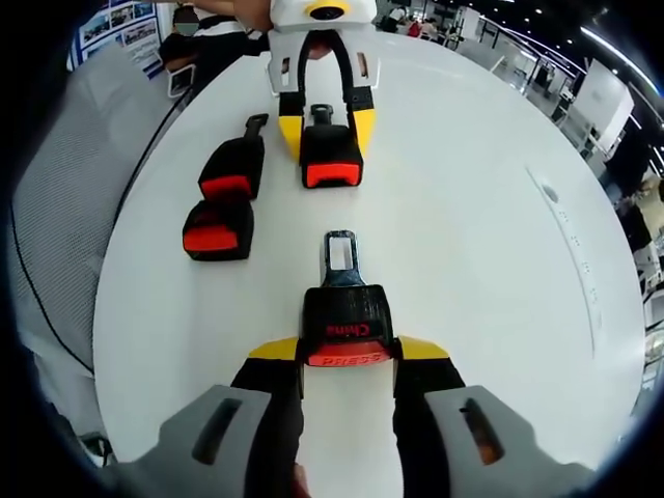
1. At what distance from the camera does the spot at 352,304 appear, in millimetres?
122
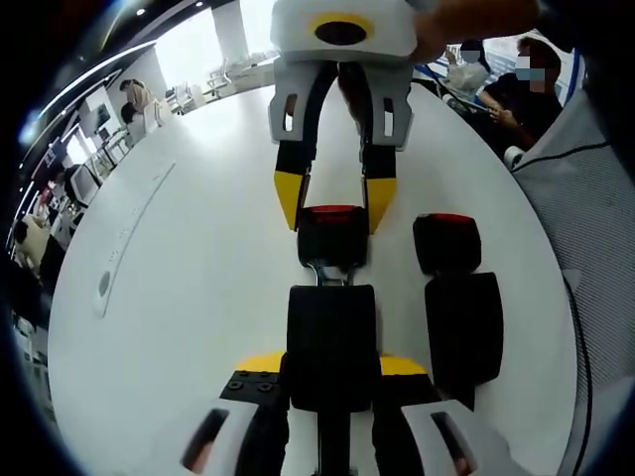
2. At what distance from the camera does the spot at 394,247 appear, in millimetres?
159
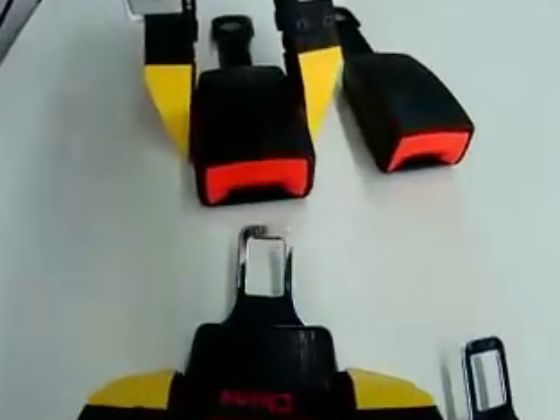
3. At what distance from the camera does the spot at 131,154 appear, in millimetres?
182
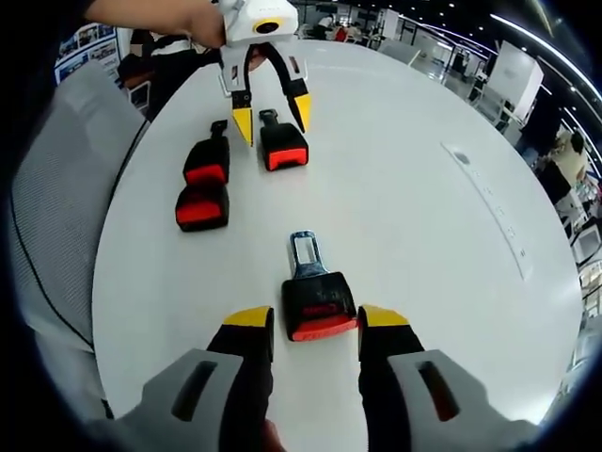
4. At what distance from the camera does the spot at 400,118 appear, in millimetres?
336
